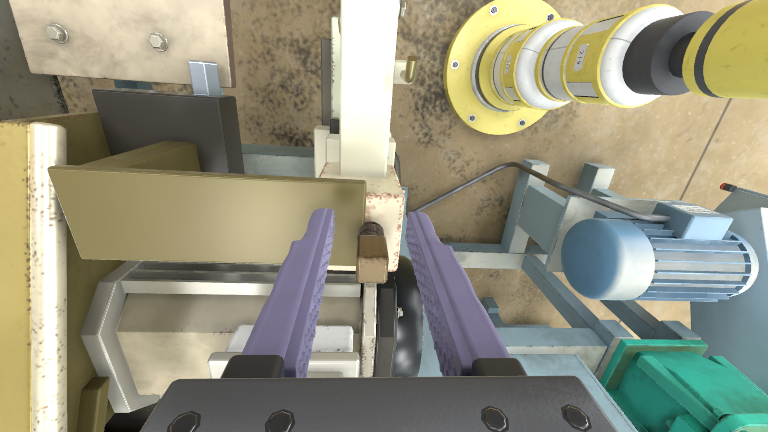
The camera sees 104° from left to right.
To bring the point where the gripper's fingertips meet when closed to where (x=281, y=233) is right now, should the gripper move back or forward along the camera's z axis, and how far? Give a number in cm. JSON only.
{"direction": "forward", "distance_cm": 2.4}

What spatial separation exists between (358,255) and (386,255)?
0.048ft

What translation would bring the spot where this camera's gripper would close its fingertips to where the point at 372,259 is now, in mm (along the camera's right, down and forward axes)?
(2, 18, -13)

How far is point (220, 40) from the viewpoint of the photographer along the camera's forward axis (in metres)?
0.262

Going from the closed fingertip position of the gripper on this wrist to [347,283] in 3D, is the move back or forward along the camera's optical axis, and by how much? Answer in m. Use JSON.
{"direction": "forward", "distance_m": 0.111}

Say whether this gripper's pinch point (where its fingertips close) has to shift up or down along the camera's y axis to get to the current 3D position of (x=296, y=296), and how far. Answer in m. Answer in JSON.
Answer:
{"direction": "down", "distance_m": 0.021}

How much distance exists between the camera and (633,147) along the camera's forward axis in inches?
46.69

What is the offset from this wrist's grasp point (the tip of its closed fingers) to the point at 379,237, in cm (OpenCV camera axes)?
(0.5, 0.8, 0.7)

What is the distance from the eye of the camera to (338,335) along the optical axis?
25.4 cm

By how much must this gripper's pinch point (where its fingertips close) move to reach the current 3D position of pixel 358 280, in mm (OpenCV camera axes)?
(-6, 30, -8)

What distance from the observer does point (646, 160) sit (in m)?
1.212

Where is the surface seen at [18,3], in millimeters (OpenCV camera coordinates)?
(-298, -173, 244)

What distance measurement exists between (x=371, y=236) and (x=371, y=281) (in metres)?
0.028

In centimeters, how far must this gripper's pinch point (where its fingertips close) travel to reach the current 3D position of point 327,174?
7.2

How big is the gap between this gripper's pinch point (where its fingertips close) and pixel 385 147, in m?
0.071

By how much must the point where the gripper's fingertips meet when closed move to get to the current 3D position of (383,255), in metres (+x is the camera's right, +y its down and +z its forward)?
(0.007, 0.016, -0.011)

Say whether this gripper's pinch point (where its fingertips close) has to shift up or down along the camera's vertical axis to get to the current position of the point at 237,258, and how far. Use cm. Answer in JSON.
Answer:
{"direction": "down", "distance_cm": 2.4}

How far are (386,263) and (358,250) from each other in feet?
0.055

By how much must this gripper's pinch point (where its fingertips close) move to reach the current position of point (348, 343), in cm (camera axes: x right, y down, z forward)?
(-2.2, 10.1, 8.0)

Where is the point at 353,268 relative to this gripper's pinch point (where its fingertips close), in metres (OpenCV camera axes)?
(-0.014, 0.032, 0.041)
